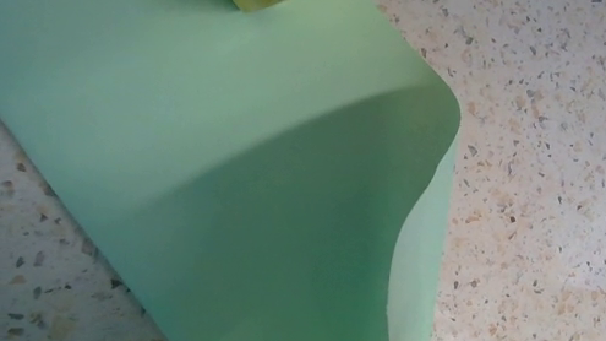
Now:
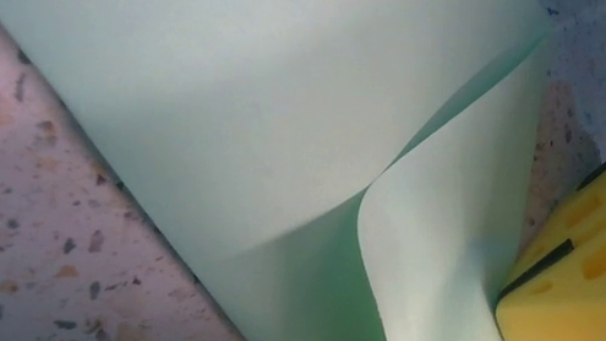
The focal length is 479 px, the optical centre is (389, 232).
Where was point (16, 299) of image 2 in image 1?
out of view
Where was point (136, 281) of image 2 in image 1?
[67, 286]
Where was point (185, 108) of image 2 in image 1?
[105, 166]
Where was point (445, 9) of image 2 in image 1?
[317, 78]
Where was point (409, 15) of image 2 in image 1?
[285, 86]
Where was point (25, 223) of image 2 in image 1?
out of view
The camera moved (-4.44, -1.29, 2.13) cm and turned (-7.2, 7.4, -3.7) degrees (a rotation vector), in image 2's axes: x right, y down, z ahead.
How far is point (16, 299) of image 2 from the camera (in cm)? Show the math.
Same point in image 1: out of view, so can't triangulate
Depth by eye ≈ 6.4 cm
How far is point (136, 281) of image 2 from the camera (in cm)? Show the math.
Same point in image 1: (67, 286)
Lens distortion: small
With the camera's turn undone = (67, 286) rotated by (7.2, -7.4, 3.7) degrees = (-32, 203)
Parallax in x = -32 − 136 = -168 px
Pixels from centre = -32 − 389 = -421 px
Depth = (focal length × move right − pixels from centre × move ahead) ÷ parallax = (479 × (-4.44) − (-421) × 2.13) ÷ (-168) = (-2126.76 − (-896.73)) ÷ (-168) = -1230.03 ÷ (-168) = 7.3 cm
